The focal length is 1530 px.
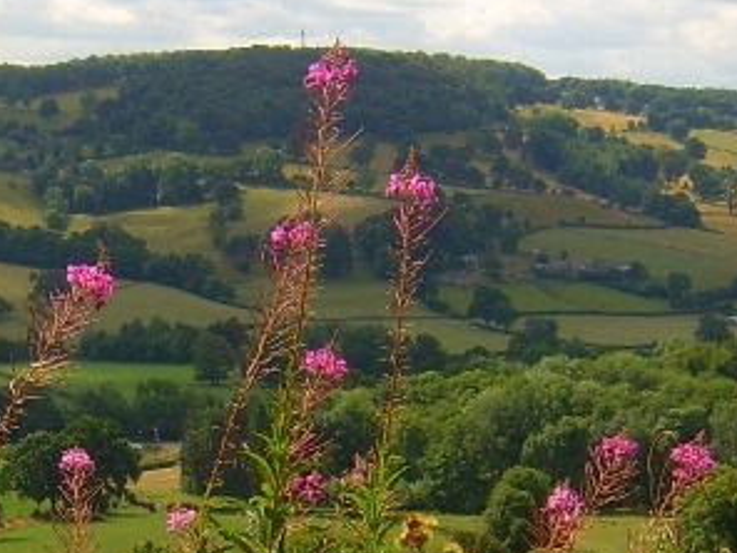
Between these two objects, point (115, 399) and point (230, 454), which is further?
point (115, 399)

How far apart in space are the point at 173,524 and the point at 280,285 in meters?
1.21

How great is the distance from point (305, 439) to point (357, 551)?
0.33 m

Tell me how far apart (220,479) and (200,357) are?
54.2 m

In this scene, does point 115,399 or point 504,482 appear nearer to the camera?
point 504,482

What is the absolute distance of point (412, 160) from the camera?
15.4 ft

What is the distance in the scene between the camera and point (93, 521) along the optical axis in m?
4.82

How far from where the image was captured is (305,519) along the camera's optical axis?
395cm

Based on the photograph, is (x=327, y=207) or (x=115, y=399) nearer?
(x=327, y=207)

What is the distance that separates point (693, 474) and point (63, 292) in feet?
6.85

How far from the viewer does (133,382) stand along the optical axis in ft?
216

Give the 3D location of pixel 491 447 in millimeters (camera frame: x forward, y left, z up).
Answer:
(38723, -2989, -4261)

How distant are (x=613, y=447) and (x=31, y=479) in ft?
6.85

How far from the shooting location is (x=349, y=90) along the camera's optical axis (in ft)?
14.2

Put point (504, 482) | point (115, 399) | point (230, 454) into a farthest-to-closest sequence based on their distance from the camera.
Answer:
point (115, 399) > point (504, 482) > point (230, 454)

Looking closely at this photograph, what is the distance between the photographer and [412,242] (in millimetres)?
4316

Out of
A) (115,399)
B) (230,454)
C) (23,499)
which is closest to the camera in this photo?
(230,454)

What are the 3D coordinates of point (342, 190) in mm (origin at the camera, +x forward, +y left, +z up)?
(4021, 74, 219)

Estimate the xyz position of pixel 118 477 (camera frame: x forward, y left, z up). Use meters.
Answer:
(5.81, 0.96, -0.77)

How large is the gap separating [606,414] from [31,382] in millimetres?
53980

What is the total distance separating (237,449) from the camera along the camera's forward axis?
4.02 metres

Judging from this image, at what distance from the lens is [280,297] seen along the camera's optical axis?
3909 millimetres

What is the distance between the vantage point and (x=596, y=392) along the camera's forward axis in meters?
61.7
